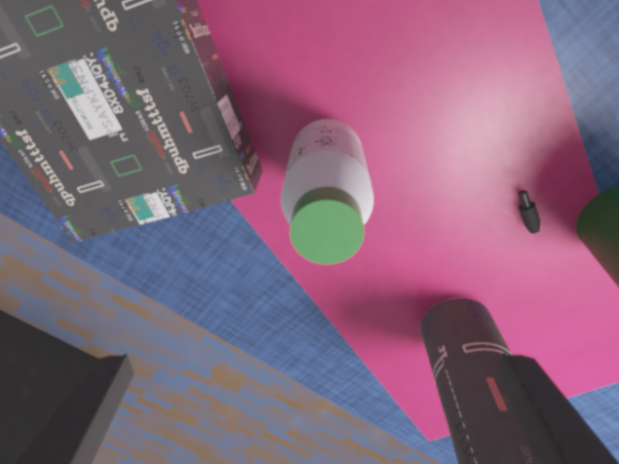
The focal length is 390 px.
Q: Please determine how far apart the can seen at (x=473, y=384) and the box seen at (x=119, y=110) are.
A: 24.2 cm
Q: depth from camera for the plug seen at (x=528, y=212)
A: 24.2 cm
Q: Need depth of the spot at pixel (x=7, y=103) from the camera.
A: 19.4 cm
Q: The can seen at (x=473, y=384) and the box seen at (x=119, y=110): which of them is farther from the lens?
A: The can
